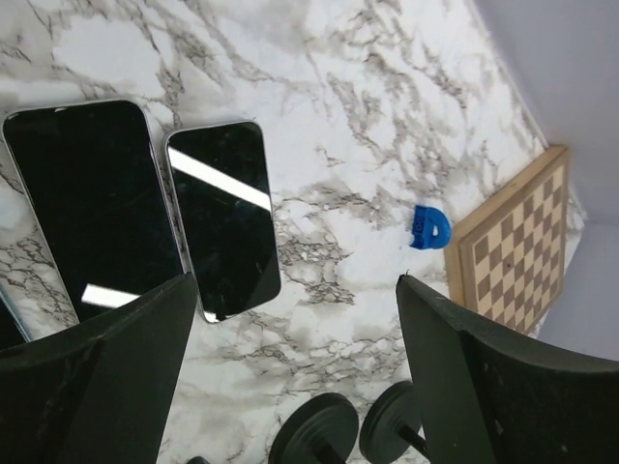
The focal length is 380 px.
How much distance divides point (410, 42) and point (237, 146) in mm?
206

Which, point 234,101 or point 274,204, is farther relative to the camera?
point 274,204

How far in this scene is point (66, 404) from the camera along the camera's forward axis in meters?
0.072

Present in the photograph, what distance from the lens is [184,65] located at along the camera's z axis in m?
0.240

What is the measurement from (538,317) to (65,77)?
73.0 centimetres

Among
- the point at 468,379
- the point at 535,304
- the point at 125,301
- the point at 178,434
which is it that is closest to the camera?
the point at 468,379

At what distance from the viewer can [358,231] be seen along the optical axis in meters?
0.371

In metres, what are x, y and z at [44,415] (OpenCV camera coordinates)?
(-0.047, 0.032, 0.066)

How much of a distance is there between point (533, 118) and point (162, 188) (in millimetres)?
512

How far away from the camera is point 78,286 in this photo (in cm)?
22.7

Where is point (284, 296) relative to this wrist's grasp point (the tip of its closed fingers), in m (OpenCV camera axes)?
(-0.018, 0.034, 0.186)

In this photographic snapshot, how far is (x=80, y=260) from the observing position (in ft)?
0.734

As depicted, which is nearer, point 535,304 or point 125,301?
point 125,301

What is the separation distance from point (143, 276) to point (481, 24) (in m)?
0.422

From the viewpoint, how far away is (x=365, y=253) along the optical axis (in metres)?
0.384

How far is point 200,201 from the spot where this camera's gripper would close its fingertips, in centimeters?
13.8

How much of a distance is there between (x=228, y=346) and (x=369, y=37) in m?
0.287

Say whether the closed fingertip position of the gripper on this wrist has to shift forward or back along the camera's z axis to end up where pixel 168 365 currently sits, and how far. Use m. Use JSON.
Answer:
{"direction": "back", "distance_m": 0.028}

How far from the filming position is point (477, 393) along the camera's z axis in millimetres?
79

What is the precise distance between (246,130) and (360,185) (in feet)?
0.431

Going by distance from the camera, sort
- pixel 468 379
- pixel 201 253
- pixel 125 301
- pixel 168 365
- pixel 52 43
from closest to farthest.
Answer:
pixel 468 379
pixel 168 365
pixel 52 43
pixel 125 301
pixel 201 253

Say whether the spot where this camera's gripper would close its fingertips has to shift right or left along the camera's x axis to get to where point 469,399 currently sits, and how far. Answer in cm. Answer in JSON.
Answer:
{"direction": "right", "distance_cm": 4.1}

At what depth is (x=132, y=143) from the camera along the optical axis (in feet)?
0.734

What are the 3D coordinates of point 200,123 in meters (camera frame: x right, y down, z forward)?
(-0.075, -0.077, 0.255)

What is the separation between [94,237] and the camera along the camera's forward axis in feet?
0.738

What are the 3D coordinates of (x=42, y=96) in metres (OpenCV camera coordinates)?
(-0.145, -0.076, 0.201)

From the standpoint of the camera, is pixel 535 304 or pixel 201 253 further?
pixel 535 304
